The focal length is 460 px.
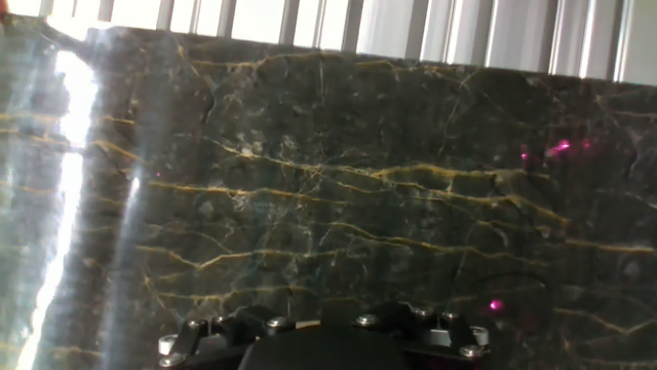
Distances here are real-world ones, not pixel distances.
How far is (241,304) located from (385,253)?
9.3 centimetres

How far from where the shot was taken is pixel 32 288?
0.292 meters

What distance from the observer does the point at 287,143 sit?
285mm

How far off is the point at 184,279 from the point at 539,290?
0.212 meters

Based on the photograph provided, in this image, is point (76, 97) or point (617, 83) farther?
point (76, 97)

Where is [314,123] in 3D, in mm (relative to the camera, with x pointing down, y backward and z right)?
(-35, -284, -10)

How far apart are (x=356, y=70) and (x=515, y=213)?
12.7cm

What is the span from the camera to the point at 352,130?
0.926 feet

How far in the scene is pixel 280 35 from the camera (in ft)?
0.946

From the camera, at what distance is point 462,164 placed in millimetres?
277

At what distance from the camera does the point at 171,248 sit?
287 mm

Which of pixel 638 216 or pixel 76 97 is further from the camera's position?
pixel 76 97

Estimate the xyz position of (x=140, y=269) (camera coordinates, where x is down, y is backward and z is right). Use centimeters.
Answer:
(5.5, -28.8, -11.8)

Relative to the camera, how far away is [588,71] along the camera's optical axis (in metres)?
0.276

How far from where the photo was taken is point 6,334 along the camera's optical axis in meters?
0.292

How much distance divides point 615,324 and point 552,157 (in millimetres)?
102

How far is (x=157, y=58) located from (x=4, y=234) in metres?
0.148

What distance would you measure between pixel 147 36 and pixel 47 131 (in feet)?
0.285

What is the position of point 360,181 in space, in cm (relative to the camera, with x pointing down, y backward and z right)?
(0.0, -28.1, 1.8)

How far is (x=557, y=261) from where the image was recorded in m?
0.271

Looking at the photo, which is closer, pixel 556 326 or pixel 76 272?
pixel 556 326
